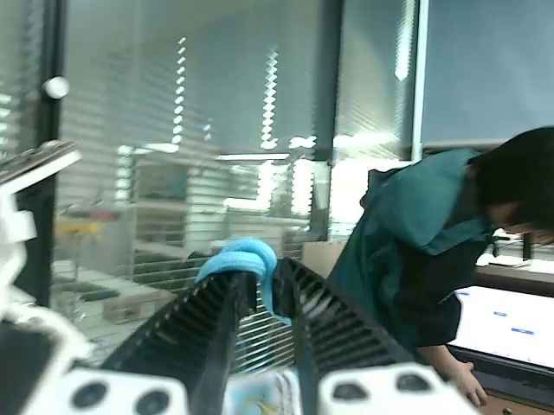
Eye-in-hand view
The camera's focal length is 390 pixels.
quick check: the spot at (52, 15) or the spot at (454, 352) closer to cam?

the spot at (52, 15)

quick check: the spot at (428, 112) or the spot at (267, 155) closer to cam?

the spot at (267, 155)

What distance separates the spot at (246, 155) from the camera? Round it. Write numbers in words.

ninety-nine centimetres

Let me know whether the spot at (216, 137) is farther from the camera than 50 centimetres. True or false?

true

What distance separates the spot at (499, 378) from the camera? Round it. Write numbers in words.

one hundred two centimetres

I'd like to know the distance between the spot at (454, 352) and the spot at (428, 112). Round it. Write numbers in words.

one hundred sixteen centimetres

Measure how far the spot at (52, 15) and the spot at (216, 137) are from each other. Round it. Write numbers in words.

thirty-nine centimetres

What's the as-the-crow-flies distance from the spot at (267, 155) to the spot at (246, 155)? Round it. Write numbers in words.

eight centimetres

